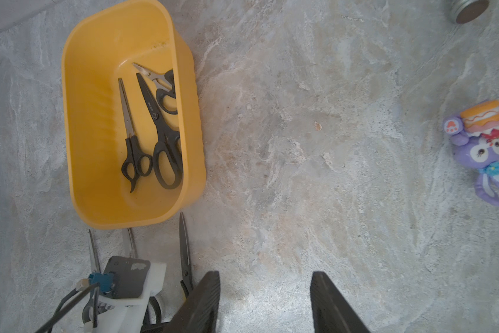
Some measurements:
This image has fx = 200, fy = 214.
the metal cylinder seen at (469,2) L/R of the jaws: Right
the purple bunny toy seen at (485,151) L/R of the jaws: Right
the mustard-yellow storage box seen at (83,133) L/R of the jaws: Left
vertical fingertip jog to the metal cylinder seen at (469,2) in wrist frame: Up 13.6 centimeters
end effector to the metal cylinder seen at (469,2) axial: 17.9 centimeters
